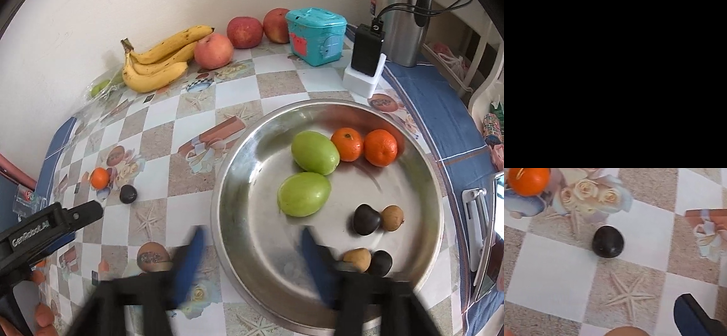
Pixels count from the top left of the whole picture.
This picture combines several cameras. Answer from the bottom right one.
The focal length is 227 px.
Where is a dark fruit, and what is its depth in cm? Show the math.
Pixel: (608, 241)
Edge pixels: (608, 225), (608, 258)
Size in the image = 258 - 225 = 33 px
Physical size ≈ 2.6 cm
Distance from the camera = focal length * physical size / size in the image = 227 * 2.6 / 33 = 17.9 cm
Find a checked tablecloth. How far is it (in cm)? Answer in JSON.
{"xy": [544, 265], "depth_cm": 18.6}
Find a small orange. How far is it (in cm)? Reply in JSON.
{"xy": [527, 175], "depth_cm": 17.7}
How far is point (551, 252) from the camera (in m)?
0.191
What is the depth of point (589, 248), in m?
0.196
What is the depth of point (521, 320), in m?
0.168
